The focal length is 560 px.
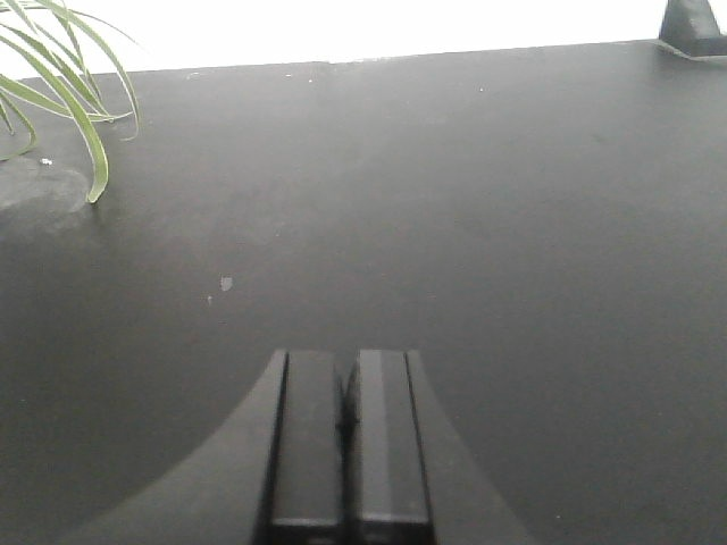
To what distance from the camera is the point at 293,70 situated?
777mm

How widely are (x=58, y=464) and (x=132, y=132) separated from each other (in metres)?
0.443

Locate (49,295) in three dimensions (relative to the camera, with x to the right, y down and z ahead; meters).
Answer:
(-0.203, 0.033, 0.382)

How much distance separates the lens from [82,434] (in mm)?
280

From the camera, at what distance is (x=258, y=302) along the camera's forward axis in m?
0.364

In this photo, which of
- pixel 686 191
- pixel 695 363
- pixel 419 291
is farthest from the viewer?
pixel 686 191

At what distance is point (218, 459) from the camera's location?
8.0 cm

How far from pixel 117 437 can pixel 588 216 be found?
0.351m

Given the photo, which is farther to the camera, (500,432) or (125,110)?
(125,110)

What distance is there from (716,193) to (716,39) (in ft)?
1.351

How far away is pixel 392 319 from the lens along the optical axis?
1.122ft

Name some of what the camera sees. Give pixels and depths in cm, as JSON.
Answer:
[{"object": "bare black counter", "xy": [477, 228], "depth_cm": 42.1}]

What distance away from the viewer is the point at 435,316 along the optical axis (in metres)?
0.342

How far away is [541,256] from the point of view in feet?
1.273

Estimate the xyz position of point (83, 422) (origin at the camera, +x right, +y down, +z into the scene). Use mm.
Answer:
(-135, 89, 286)

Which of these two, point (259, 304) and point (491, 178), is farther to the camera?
point (491, 178)

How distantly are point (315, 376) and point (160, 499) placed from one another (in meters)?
0.039

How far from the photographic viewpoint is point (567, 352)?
1.014 feet
